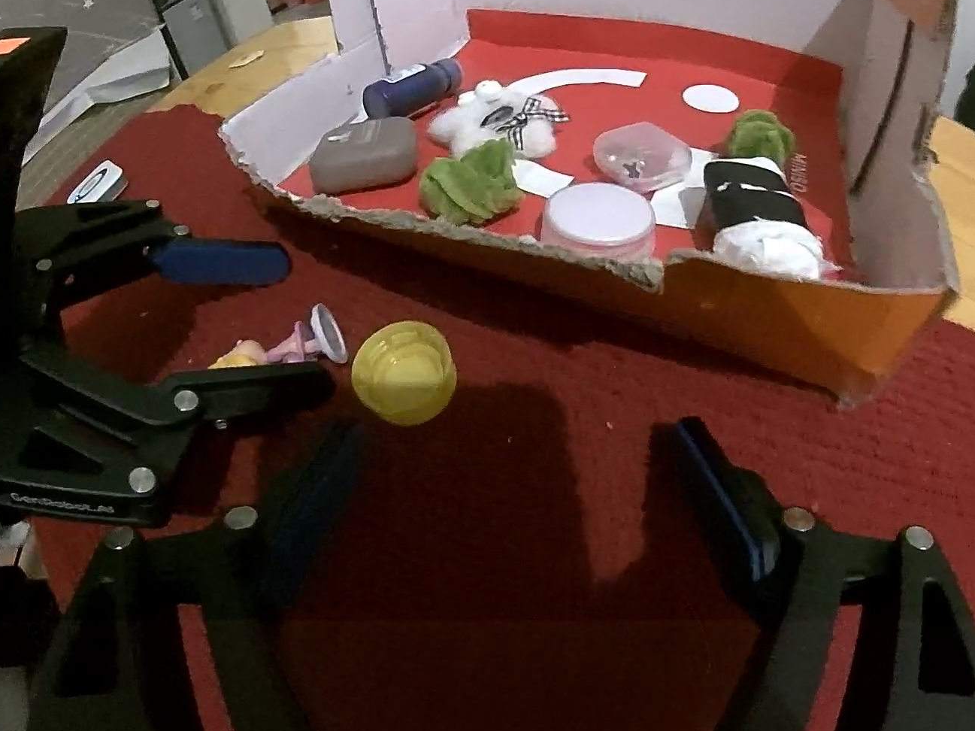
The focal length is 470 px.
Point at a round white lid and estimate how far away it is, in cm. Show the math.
Location: (585, 212)
Endpoints: (545, 210), (654, 218)
Size in the image = √((654 − 545)² + (218 − 210)²) = 109 px
True size ≈ 3.8 cm
Depth = focal length × true size / size in the image = 470 × 3.8 / 109 = 16.4 cm
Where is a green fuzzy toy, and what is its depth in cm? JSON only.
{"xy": [476, 188], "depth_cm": 16.3}
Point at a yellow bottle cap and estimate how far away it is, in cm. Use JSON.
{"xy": [405, 375], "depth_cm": 13.4}
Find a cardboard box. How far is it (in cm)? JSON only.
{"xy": [797, 12], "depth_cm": 18.4}
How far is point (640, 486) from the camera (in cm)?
11.4
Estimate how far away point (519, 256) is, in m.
0.108
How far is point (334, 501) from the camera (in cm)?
8.9
